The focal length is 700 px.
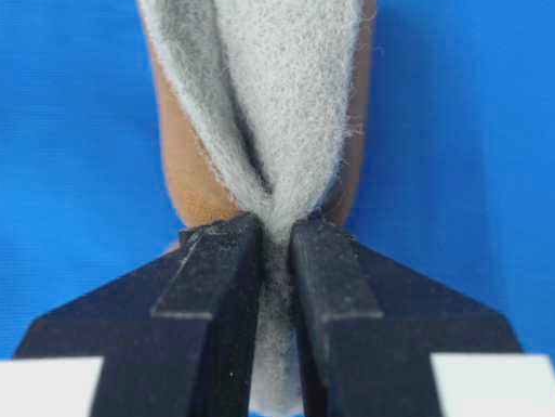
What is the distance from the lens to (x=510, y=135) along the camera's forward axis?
177mm

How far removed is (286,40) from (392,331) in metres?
0.091

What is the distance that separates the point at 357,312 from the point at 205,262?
32 millimetres

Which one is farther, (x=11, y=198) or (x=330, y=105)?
(x=11, y=198)

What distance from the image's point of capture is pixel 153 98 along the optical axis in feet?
0.609

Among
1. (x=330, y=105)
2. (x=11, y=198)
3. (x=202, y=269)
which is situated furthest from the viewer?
(x=11, y=198)

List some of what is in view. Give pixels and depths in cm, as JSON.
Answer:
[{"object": "sponge", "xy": [269, 73], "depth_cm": 15.6}]

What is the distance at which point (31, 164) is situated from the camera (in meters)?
0.188

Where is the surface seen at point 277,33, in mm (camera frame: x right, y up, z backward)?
(0, 39, -155)

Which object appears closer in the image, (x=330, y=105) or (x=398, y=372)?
(x=398, y=372)

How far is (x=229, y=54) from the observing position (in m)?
0.159

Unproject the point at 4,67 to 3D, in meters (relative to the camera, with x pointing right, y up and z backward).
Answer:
(-0.074, 0.038, -0.192)

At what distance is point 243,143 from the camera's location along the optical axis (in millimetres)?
158

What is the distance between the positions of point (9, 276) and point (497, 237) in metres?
0.127

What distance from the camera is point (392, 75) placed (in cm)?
17.9

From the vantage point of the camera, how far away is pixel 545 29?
0.179 metres

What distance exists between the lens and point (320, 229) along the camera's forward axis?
13.1cm

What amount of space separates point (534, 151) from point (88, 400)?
0.140 meters
